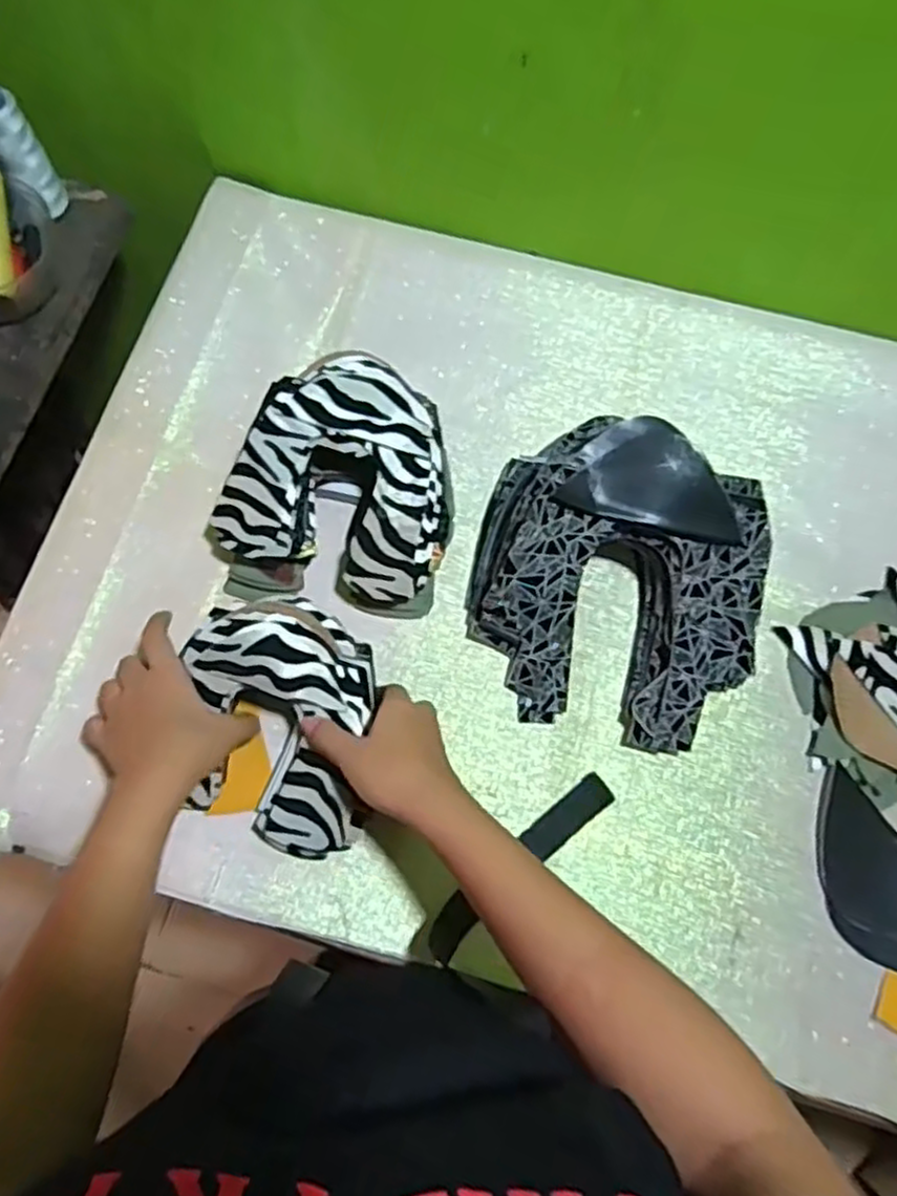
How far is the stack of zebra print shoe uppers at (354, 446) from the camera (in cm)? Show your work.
Endpoints: (364, 352), (364, 609)
True size ≈ 19.6 cm
Size in the image = 609 - 352 = 257 px
Focal length ≈ 770 px
Distance from the camera = focal length · true size / size in the image = 770 · 19.6 / 257 = 58.7 cm
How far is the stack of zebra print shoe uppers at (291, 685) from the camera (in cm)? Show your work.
Endpoints: (298, 596), (298, 858)
True size ≈ 18.2 cm
Size in the image = 858 - 596 = 262 px
Distance from the camera = focal length · true size / size in the image = 770 · 18.2 / 262 = 53.5 cm
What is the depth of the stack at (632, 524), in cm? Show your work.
Endpoints: (638, 417), (638, 751)
True size ≈ 24.1 cm
Size in the image = 751 - 417 = 334 px
Distance from the camera = focal length · true size / size in the image = 770 · 24.1 / 334 = 55.6 cm
